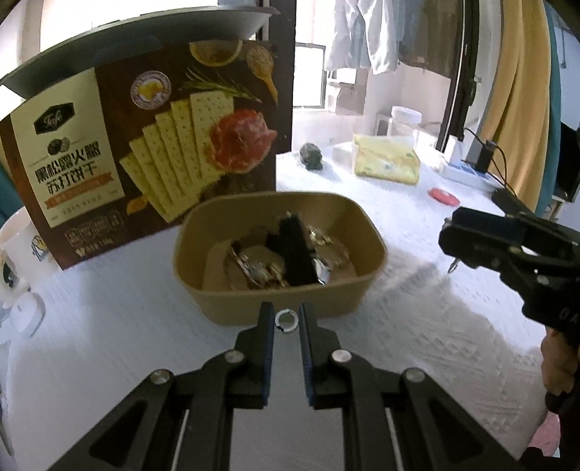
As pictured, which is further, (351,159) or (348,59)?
(348,59)

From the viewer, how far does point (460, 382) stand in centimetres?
14.1

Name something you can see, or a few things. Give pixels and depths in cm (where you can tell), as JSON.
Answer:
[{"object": "white cloth-covered table", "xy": [405, 317], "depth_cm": 19.6}, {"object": "small silver ring", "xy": [286, 319]}, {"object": "large cracker box", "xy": [138, 152], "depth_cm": 20.3}, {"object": "tan bowl", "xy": [224, 298], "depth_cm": 14.9}]

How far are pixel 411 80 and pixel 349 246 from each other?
242.8cm

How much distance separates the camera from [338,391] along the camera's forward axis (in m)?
0.067

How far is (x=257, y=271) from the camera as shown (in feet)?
0.597

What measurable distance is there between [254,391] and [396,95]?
2640mm

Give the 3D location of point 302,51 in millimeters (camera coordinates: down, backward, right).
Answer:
(-1719, -1764, 126)

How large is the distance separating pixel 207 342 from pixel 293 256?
9.9 centimetres

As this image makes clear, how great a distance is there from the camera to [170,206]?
0.261 m

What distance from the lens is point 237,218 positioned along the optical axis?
0.244 metres

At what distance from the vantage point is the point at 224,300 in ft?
0.499

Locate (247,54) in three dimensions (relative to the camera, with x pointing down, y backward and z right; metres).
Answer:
(-0.194, -0.202, -0.043)

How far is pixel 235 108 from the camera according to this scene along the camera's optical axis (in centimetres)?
23.6

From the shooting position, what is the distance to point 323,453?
0.111 meters

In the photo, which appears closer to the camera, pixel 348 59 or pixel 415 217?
pixel 415 217

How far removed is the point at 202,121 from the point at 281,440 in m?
0.294

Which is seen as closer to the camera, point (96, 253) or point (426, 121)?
point (96, 253)
